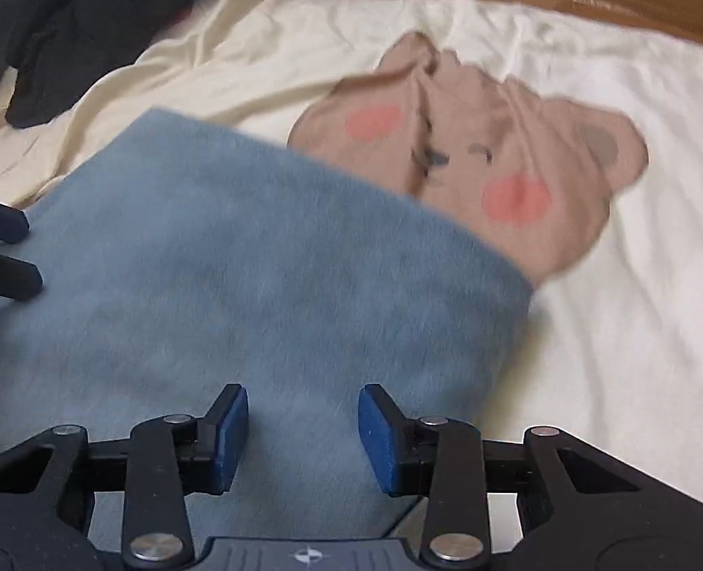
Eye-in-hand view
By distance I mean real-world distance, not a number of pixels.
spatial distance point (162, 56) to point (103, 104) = 2.7in
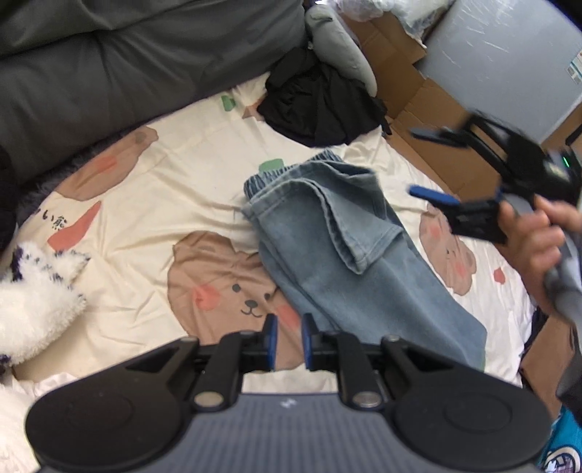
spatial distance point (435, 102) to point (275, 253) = 26.7in
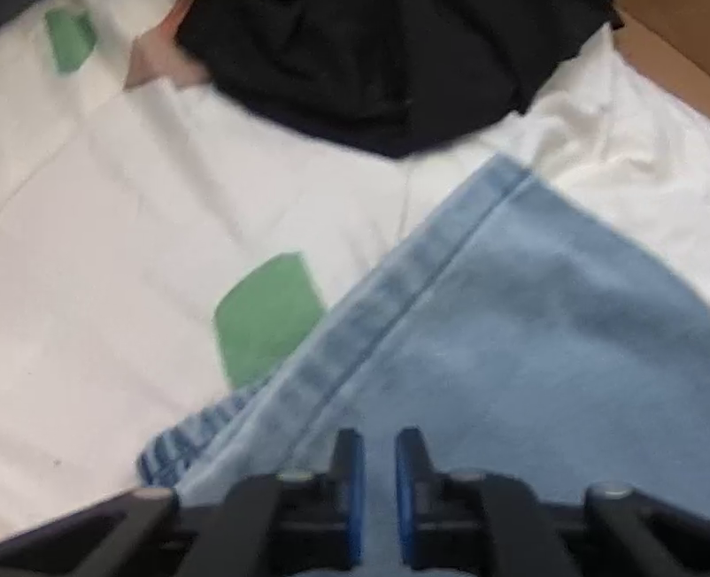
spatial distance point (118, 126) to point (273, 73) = 3.2in
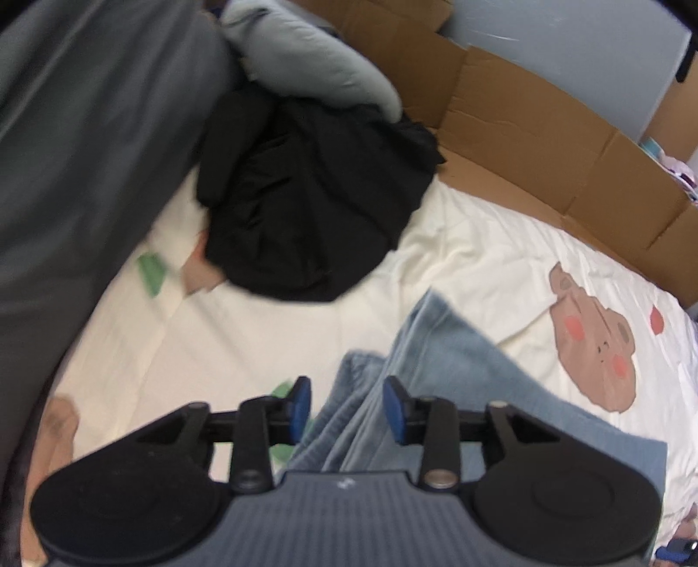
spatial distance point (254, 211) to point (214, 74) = 6.5in
